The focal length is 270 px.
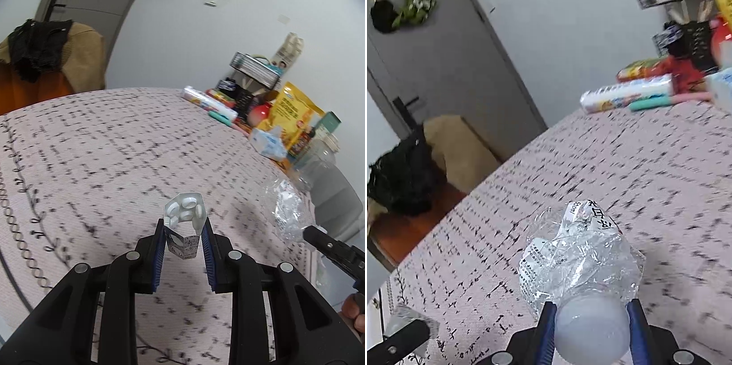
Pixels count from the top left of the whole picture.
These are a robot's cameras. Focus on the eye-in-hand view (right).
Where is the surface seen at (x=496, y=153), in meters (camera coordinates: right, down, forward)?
(-0.156, -0.089, 0.797)

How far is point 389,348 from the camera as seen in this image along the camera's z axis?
0.471 feet

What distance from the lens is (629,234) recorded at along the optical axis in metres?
0.260

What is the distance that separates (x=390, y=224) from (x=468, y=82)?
1202 mm

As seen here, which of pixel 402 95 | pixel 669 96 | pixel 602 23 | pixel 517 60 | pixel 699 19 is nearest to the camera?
pixel 669 96

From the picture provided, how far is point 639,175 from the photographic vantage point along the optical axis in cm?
33.2

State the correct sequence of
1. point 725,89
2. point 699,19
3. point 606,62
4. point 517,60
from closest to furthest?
point 725,89, point 699,19, point 606,62, point 517,60

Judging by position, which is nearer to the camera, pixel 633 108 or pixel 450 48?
pixel 633 108

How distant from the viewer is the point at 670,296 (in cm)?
18.4

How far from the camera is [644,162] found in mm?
349

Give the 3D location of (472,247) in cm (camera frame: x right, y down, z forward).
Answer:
(-11.6, 9.2, 38.8)

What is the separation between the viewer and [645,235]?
24.8 centimetres

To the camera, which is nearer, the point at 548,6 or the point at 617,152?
the point at 617,152

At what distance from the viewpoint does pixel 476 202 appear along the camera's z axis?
1.681 feet

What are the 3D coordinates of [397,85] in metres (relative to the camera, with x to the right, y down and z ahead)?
(-0.942, -0.632, 1.423)

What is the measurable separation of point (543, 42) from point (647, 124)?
1229mm

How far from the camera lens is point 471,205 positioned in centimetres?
51.3

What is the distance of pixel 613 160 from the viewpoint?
1.277ft

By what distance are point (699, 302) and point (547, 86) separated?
168.1cm

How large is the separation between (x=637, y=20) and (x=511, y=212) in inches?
36.30

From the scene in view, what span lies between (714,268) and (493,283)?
23.7 centimetres

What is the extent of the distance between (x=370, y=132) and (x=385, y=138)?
11.2 cm

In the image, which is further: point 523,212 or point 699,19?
point 699,19
